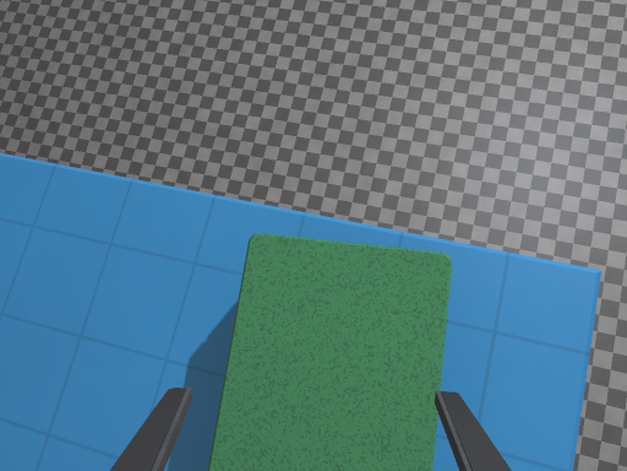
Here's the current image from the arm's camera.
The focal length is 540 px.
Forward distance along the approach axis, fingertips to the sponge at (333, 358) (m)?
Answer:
About 0.028 metres.
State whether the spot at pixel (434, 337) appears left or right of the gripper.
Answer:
Right.
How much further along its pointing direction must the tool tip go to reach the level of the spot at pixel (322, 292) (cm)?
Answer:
About 4.0 centimetres.
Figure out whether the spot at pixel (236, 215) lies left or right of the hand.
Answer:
Left.
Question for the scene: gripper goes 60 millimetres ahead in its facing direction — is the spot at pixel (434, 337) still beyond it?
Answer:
No.
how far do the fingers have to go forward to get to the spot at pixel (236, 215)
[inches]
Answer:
About 3.8 inches.
